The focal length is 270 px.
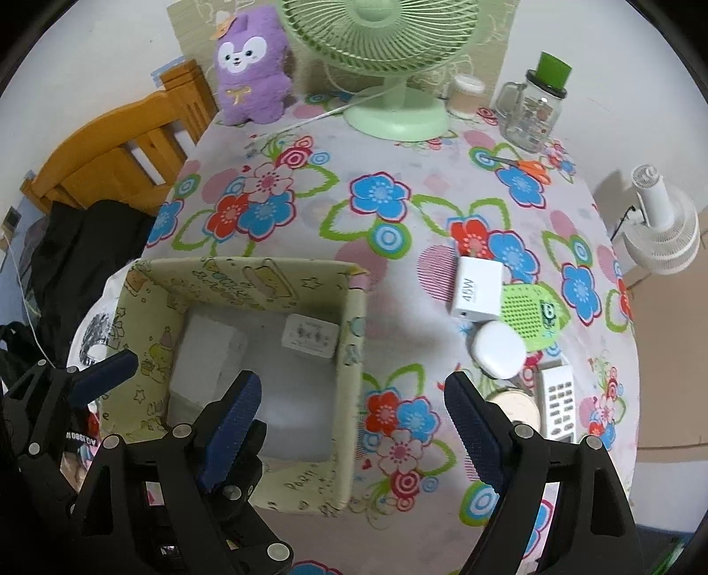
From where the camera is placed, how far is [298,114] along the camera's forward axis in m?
0.381

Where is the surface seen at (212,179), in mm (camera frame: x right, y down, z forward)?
(-206, -182, 335)

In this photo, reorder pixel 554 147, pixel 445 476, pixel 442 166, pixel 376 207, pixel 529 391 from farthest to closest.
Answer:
pixel 554 147
pixel 442 166
pixel 376 207
pixel 529 391
pixel 445 476

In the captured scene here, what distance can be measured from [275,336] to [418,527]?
23.0 cm

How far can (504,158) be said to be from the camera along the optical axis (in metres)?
0.335

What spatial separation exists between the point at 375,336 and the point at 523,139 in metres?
0.408

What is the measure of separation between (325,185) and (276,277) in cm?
18.9

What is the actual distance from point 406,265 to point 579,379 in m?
0.244

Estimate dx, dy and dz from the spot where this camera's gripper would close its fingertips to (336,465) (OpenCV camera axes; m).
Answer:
(-0.009, 0.051, -0.001)

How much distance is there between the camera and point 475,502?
18.9 centimetres

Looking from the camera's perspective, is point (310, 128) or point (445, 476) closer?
point (445, 476)

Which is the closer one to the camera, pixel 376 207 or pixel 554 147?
pixel 376 207

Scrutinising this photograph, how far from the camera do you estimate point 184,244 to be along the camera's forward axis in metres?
0.297

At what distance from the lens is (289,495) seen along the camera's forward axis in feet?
0.413

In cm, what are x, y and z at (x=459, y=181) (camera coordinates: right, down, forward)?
(14.2, -16.1, 31.5)

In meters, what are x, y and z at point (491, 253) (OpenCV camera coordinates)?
(0.158, -0.056, 0.277)

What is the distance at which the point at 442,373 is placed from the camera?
235 millimetres

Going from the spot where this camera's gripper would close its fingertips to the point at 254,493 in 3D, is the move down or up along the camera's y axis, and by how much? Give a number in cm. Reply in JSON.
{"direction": "down", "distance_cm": 7.3}

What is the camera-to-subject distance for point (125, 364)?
12.1cm

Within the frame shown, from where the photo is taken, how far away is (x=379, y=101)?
1.136 feet

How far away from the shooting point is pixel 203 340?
21.1 centimetres

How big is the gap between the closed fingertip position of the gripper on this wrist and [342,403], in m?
0.023

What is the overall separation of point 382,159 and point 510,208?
184 mm

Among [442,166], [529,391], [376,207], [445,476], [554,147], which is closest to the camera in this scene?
[445,476]

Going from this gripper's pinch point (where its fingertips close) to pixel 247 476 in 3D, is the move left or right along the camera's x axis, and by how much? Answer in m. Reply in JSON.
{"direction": "left", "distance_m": 0.042}

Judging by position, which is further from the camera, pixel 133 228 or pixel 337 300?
pixel 133 228

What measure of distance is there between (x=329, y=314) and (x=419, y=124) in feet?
1.057
